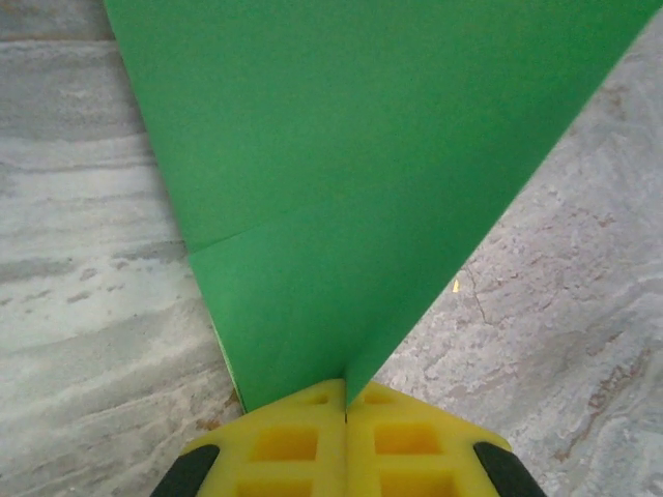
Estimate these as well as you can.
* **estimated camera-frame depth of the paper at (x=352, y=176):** 10 centimeters
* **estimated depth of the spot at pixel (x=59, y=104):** 7 centimeters
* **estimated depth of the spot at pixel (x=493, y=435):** 7 centimeters
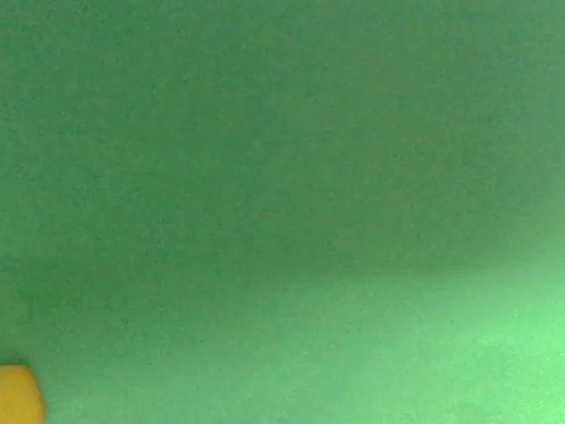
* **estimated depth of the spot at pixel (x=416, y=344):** 11 centimeters
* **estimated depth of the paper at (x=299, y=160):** 9 centimeters
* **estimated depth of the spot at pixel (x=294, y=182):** 9 centimeters
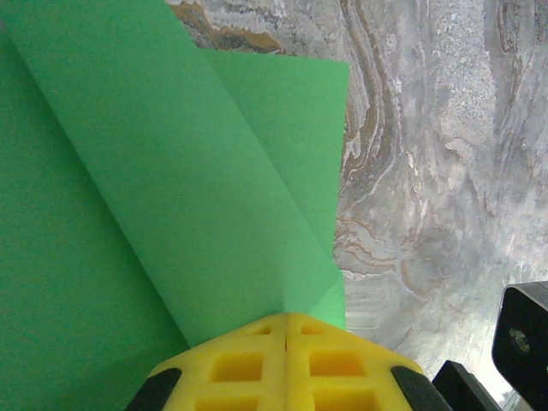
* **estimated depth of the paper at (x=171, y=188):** 6 centimeters
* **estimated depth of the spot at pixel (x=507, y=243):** 29 centimeters
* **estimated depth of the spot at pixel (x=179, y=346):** 8 centimeters
